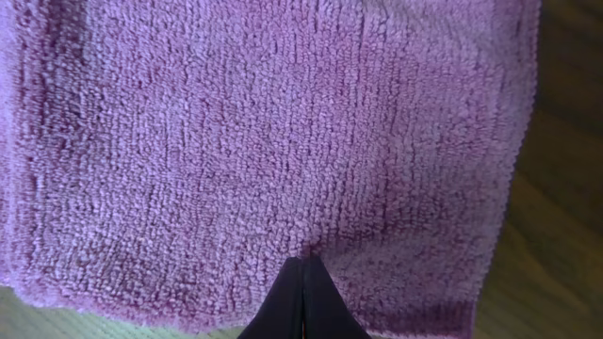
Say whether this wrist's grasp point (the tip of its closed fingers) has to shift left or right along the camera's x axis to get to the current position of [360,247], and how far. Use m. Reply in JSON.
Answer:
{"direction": "right", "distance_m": 0.022}

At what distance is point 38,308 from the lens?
13.2cm

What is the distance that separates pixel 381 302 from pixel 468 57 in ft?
0.29

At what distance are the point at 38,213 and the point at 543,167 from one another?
0.18m

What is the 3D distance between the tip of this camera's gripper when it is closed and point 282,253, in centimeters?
1.8

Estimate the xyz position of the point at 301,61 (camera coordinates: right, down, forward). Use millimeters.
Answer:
(1, -37, 107)

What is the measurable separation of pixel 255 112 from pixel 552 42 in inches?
4.08

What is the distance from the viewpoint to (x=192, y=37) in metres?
0.11

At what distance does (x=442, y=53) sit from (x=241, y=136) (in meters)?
0.07

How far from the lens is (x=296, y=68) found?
0.11 m

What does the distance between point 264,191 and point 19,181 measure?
9.2cm

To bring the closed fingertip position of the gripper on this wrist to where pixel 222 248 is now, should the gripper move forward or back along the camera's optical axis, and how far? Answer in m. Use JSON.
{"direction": "forward", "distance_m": 0.018}

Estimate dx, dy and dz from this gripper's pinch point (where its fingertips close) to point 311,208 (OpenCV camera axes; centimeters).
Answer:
(0.5, -2.0, 1.5)

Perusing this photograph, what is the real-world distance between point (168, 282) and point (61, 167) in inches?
2.35

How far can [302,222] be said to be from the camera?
0.360ft

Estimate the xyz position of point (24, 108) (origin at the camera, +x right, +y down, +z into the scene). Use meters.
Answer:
(-0.100, -0.022, 0.111)

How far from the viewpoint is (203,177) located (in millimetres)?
113

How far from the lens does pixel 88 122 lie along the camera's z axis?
115 millimetres

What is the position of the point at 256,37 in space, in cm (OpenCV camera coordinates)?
(-1.5, -4.6, 10.8)

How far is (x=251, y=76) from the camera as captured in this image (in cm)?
10.9

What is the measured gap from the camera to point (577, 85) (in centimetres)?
10.2

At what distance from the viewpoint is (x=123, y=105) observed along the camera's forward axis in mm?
115
